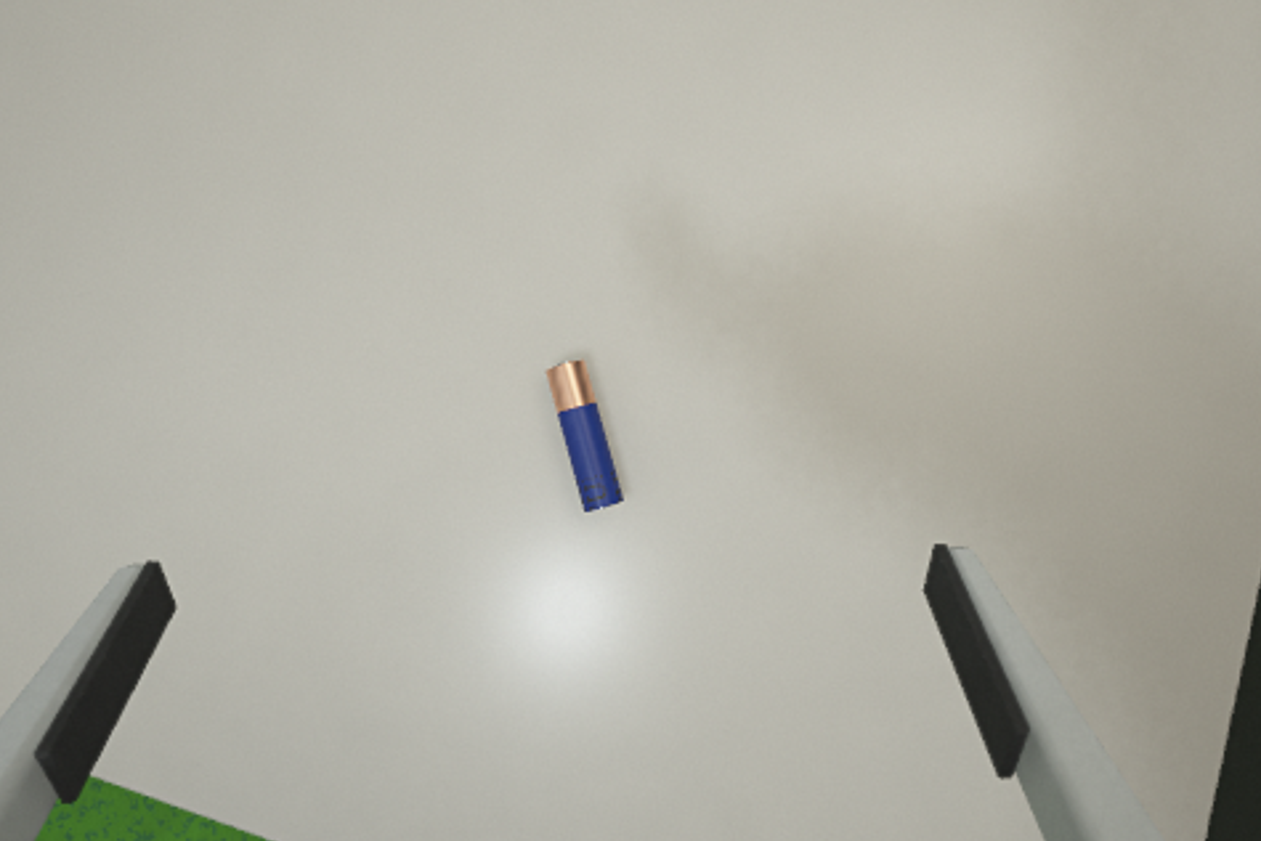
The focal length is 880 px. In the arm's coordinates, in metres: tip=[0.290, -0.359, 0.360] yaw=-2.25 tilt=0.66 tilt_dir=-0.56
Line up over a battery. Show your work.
Battery: pixel (585, 436)
Going straight down, the gripper lands at: (651, 464)
Offset right in the picture ≈ -0.027 m
Offset up in the picture ≈ 0.013 m
Picture right, in the arm's axes = (cos(yaw), sin(yaw)) = (cos(-2.25), sin(-2.25)) = (-0.628, -0.778)
Picture up, in the arm's axes = (-sin(yaw), cos(yaw)) = (0.778, -0.628)
Move = offset right × picture right + offset up × picture up = -0.027 × (-0.628, -0.778) + 0.013 × (0.778, -0.628) = (0.027, 0.013) m
Target = tip + move = (0.290, -0.359) + (0.027, 0.013) = (0.317, -0.346) m
Length of the move = √(0.027² + 0.013²) = 0.030 m
Lined up before the move (within 0.02 m)? 0.030 ≥ 0.02, so no
